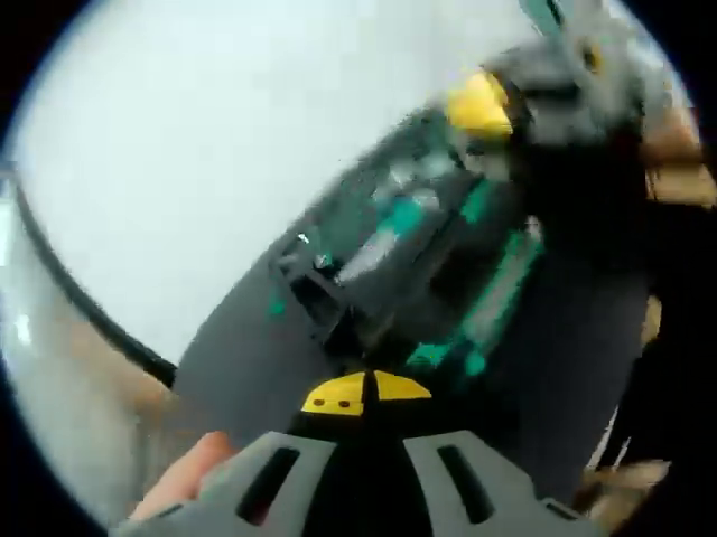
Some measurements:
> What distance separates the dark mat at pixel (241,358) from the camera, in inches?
12.0 inches
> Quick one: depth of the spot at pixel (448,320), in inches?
5.4 inches
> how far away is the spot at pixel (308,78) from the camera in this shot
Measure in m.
0.504 metres
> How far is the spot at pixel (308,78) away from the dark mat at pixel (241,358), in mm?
706 millimetres
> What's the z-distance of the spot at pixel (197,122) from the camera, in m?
0.397 metres
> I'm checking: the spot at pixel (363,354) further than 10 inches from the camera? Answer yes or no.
No
